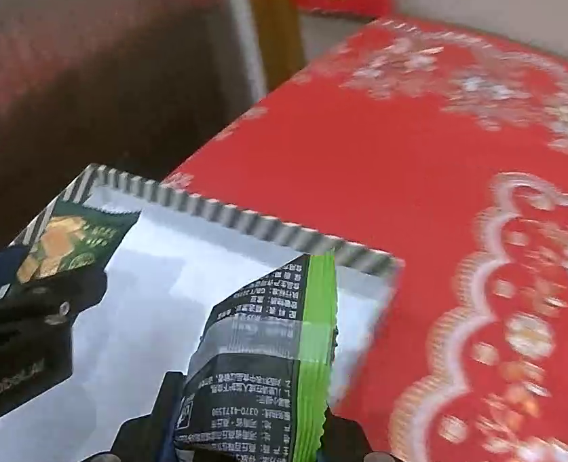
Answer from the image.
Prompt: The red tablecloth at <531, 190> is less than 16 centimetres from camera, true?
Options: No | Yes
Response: No

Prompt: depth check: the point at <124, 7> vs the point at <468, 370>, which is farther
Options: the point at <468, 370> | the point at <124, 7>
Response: the point at <124, 7>

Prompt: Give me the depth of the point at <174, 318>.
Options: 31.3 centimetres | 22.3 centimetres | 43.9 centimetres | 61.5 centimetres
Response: 22.3 centimetres

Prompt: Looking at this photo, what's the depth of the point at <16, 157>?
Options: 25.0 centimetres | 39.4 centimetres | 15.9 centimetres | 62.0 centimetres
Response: 39.4 centimetres

